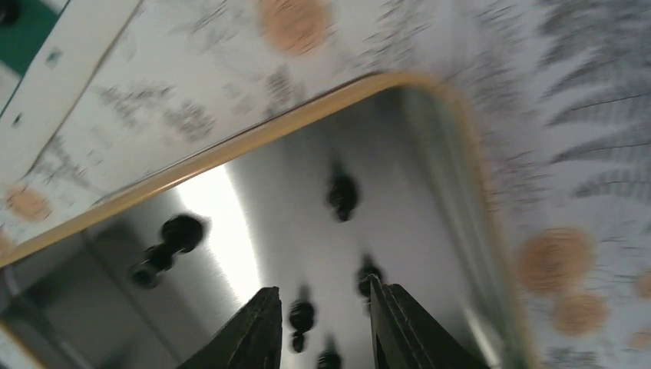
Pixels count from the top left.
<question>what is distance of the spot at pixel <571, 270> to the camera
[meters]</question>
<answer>0.173 meters</answer>
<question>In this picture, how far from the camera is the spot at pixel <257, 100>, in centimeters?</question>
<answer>14.7 centimeters</answer>
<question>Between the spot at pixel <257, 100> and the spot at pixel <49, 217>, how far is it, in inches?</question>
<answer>5.1 inches</answer>
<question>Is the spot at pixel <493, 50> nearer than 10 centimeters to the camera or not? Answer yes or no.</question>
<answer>No</answer>
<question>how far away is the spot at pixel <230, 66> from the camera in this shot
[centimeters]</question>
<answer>14.2 centimeters</answer>
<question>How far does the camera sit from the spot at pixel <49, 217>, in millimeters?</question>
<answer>171 millimeters</answer>
